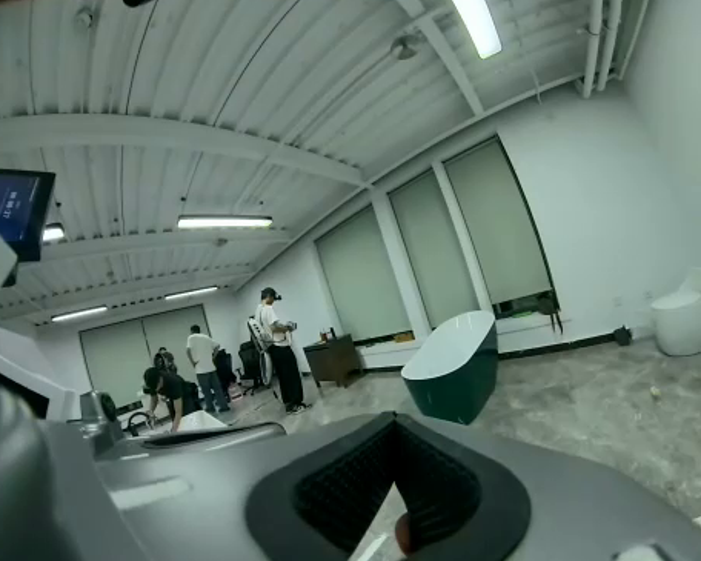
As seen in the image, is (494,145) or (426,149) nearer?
(494,145)

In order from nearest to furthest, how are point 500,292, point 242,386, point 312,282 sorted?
point 500,292 < point 312,282 < point 242,386

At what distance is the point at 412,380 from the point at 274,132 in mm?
2443

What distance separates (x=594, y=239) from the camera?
1.514 m

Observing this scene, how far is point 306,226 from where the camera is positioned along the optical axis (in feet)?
13.325

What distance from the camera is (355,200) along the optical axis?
11.747ft

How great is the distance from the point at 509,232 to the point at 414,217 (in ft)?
4.157

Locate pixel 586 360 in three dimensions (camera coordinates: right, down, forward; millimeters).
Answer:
(2099, 704, 1357)

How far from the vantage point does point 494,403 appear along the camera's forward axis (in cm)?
149.4

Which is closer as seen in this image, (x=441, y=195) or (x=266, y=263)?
(x=441, y=195)

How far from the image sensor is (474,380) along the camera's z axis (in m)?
1.423

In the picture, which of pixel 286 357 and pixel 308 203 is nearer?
pixel 286 357

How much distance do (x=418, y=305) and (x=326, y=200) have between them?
214.3 centimetres

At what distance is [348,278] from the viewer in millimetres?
3950

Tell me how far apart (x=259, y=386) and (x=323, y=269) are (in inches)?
125.36

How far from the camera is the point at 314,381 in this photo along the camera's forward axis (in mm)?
4243

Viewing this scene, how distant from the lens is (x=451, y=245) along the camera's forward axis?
270.6 centimetres

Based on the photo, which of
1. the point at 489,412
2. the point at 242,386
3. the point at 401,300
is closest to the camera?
the point at 489,412

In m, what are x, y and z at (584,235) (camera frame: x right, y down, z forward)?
(2.272, -0.509, 1.582)

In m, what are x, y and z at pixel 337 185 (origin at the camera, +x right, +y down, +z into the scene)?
(-0.214, -1.368, 3.297)

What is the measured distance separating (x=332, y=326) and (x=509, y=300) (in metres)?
2.896

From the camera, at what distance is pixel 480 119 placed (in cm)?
220.7

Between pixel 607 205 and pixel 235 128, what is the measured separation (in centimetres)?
352.2
